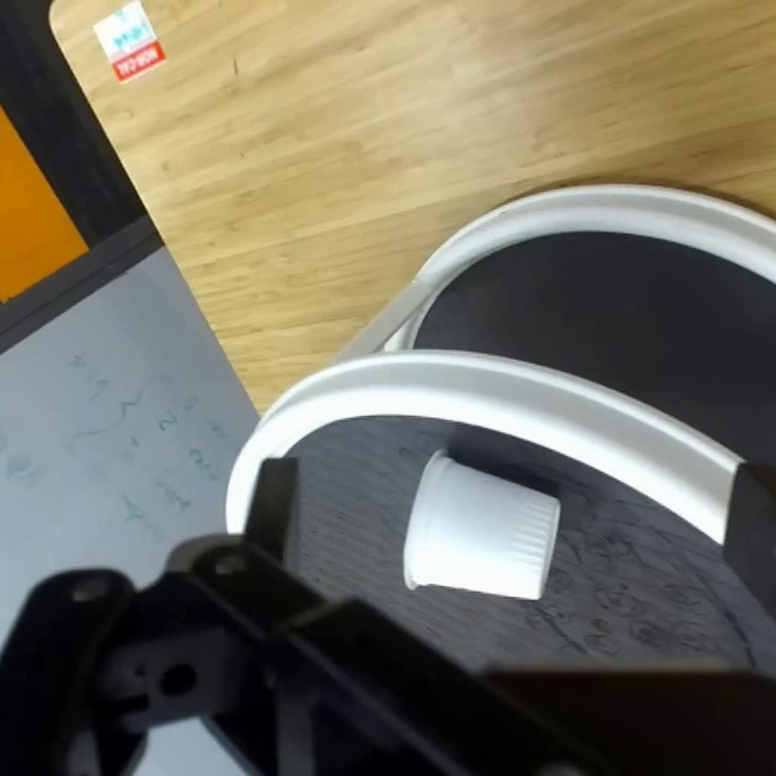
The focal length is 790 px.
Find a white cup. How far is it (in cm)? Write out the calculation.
Pixel: (484, 527)
Endpoints: (409, 515), (554, 546)
Size in the image = √((554 − 409)² + (546 − 515)²) = 148 px
Actual size ≈ 4.9 cm
Depth = focal length × actual size / size in the image = 790 × 4.9 / 148 = 26.2 cm
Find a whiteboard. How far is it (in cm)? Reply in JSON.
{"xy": [3, 517], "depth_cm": 95.4}
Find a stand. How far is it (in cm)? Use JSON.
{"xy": [543, 392], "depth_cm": 25.8}
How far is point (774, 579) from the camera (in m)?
0.141
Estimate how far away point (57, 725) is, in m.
0.084
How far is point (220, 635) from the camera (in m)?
0.108
